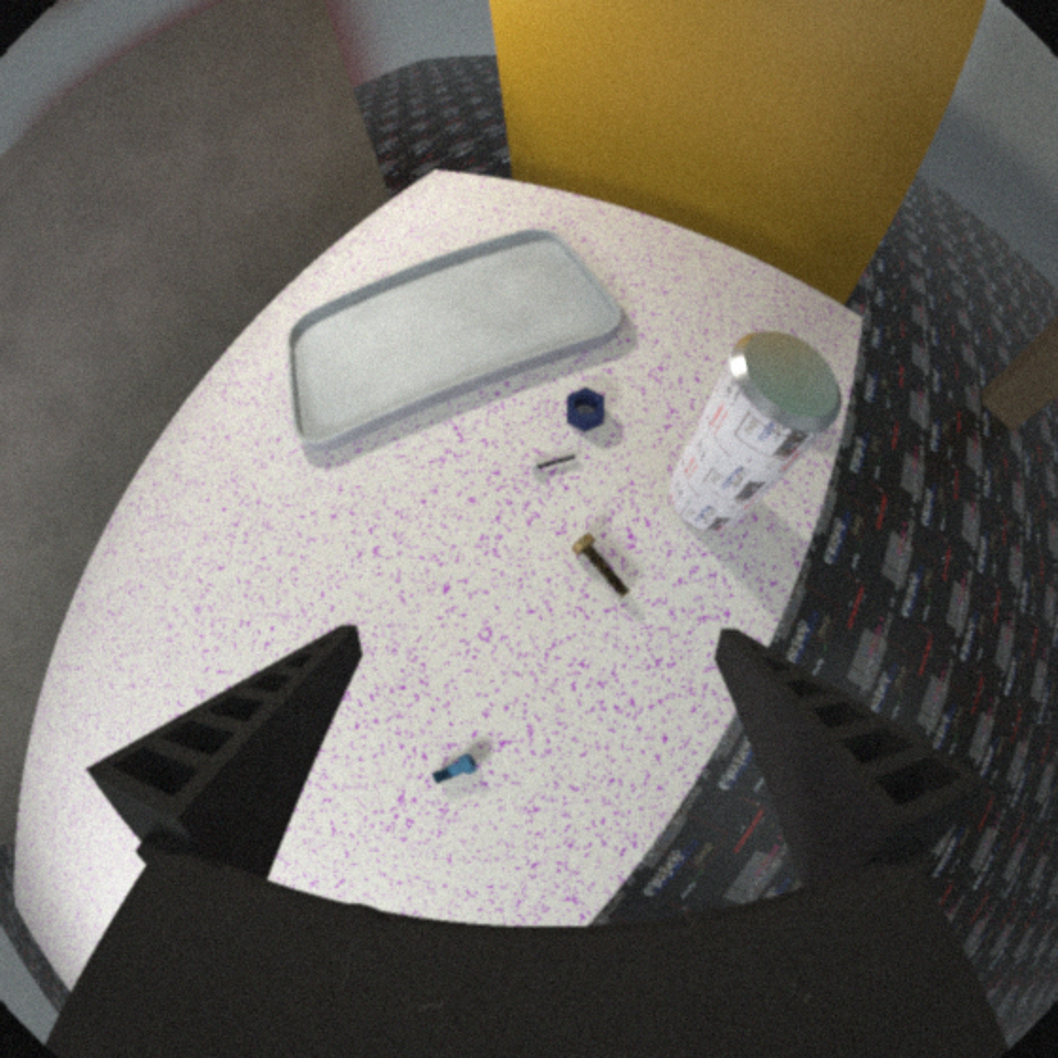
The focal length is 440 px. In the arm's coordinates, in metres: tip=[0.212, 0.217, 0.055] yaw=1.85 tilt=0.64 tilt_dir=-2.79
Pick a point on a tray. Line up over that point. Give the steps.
Tray: at (441, 333)
Where the gripper would land if it went straight down: (552, 661)
Gap right in the image ≈ -0.091 m
Gap up in the image ≈ 0.252 m
Image right, in the arm's axes = (cos(yaw), sin(yaw)) = (cos(1.85), sin(1.85)) = (-0.276, 0.961)
Image up, in the arm's axes = (-sin(yaw), cos(yaw)) = (-0.961, -0.276)
Move = gap right × image right + gap up × image up = -0.091 × (-0.276, 0.961) + 0.252 × (-0.961, -0.276) = (-0.217, -0.157) m
Goal = tip + move = (0.212, 0.217) + (-0.217, -0.157) = (-0.005, 0.060) m
Distance to move = √((-0.217)² + (-0.157)²) = 0.268 m
Already lined up (within 0.02 m)? 0.268 ≥ 0.02, so no
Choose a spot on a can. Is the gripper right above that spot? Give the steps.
Can: at (754, 427)
Where the gripper would land if it went straight down: (552, 661)
Gap right in the image ≈ 0.084 m
Gap up in the image ≈ 0.084 m
Image right, in the arm's axes = (cos(yaw), sin(yaw)) = (cos(1.85), sin(1.85)) = (-0.276, 0.961)
Image up, in the arm's axes = (-sin(yaw), cos(yaw)) = (-0.961, -0.276)
Move = gap right × image right + gap up × image up = 0.084 × (-0.276, 0.961) + 0.084 × (-0.961, -0.276) = (-0.104, 0.058) m
Goal = tip + move = (0.212, 0.217) + (-0.104, 0.058) = (0.108, 0.275) m
Distance to move = √((-0.104)² + 0.058²) = 0.119 m
Lined up (within 0.02 m)? 0.119 ≥ 0.02, so no
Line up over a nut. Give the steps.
Nut: at (584, 401)
Where the gripper would land if it went straight down: (552, 661)
Gap right in the image ≈ 0.023 m
Gap up in the image ≈ 0.174 m
Image right, in the arm's axes = (cos(yaw), sin(yaw)) = (cos(1.85), sin(1.85)) = (-0.276, 0.961)
Image up, in the arm's axes = (-sin(yaw), cos(yaw)) = (-0.961, -0.276)
Move = gap right × image right + gap up × image up = 0.023 × (-0.276, 0.961) + 0.174 × (-0.961, -0.276) = (-0.174, -0.026) m
Goal = tip + move = (0.212, 0.217) + (-0.174, -0.026) = (0.038, 0.191) m
Distance to move = √((-0.174)² + (-0.026)²) = 0.176 m
Already lined up (within 0.02 m)? 0.176 ≥ 0.02, so no
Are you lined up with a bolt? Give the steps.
Bolt: at (599, 563)
Where the gripper would land if it went straight down: (552, 661)
Gap right in the image ≈ 0.028 m
Gap up in the image ≈ 0.057 m
Image right, in the arm's axes = (cos(yaw), sin(yaw)) = (cos(1.85), sin(1.85)) = (-0.276, 0.961)
Image up, in the arm's axes = (-sin(yaw), cos(yaw)) = (-0.961, -0.276)
Move = gap right × image right + gap up × image up = 0.028 × (-0.276, 0.961) + 0.057 × (-0.961, -0.276) = (-0.063, 0.011) m
Goal = tip + move = (0.212, 0.217) + (-0.063, 0.011) = (0.149, 0.228) m
Distance to move = √((-0.063)² + 0.011²) = 0.064 m
Lined up (within 0.02 m)? 0.064 ≥ 0.02, so no
